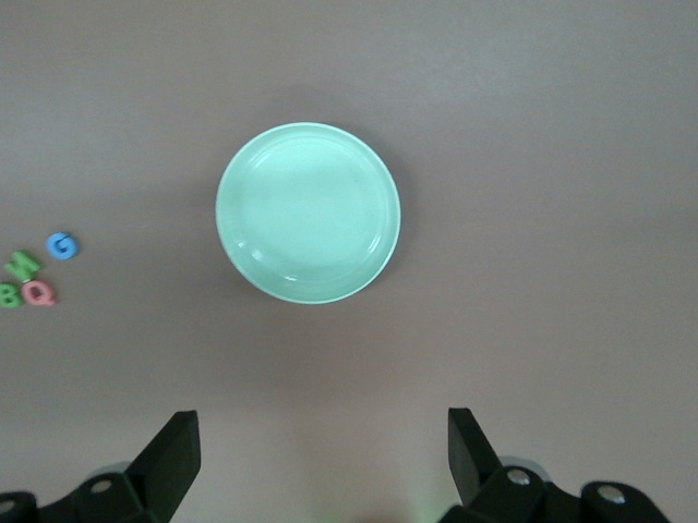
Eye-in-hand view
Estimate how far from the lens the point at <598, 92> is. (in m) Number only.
0.423
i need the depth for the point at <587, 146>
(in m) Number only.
0.440
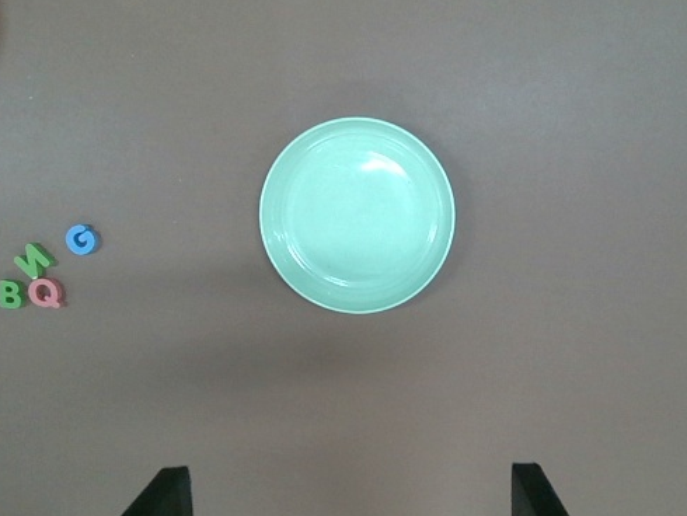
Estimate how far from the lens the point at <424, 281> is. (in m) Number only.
0.553
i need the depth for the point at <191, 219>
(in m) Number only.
0.596
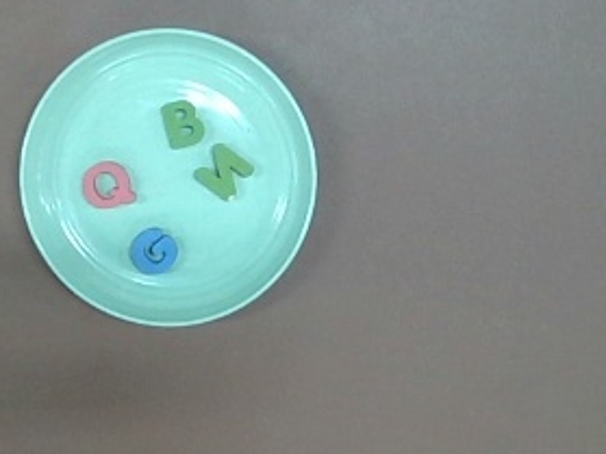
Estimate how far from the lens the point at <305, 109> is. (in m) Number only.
0.583
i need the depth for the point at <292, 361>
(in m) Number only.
0.605
